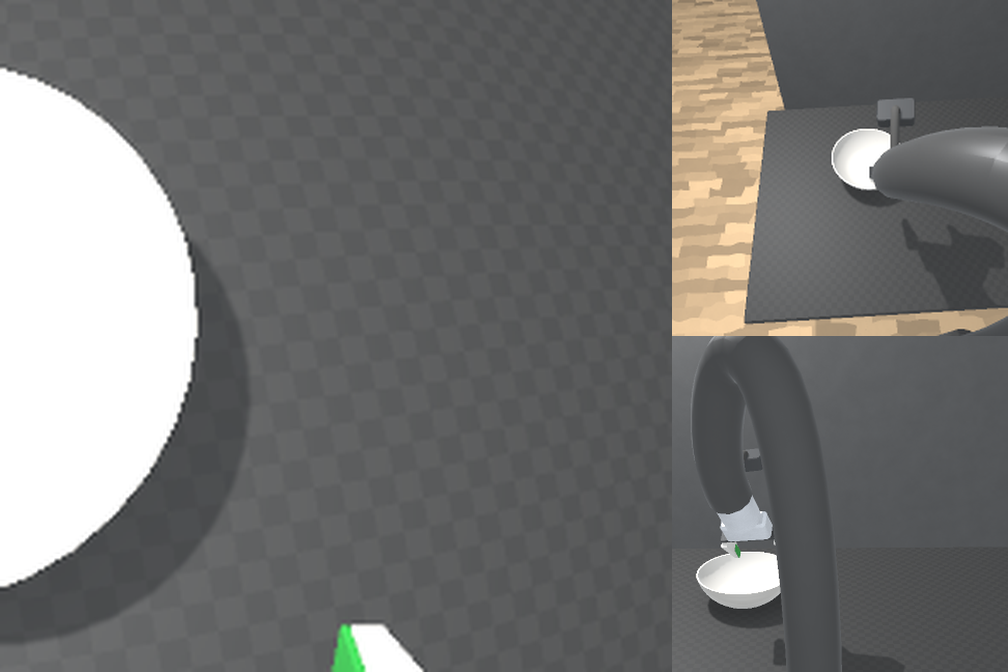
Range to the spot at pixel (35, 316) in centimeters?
28.2 cm
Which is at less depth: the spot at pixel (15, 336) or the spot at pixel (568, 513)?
the spot at pixel (15, 336)
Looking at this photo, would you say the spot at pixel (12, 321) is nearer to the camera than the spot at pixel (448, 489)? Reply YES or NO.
YES
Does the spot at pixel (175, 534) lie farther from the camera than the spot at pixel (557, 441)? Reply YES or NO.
NO
